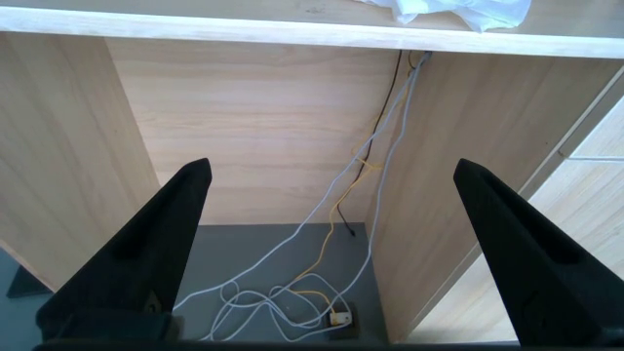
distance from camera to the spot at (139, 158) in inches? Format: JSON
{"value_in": 37.0}

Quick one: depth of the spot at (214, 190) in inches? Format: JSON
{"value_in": 45.4}

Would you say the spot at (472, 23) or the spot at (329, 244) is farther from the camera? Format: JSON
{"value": "spot at (329, 244)"}

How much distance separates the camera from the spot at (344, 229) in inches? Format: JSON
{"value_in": 52.1}

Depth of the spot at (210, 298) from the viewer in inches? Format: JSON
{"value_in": 44.2}

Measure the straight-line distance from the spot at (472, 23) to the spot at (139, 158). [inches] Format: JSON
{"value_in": 36.5}

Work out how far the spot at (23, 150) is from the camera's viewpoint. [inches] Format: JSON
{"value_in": 21.0}

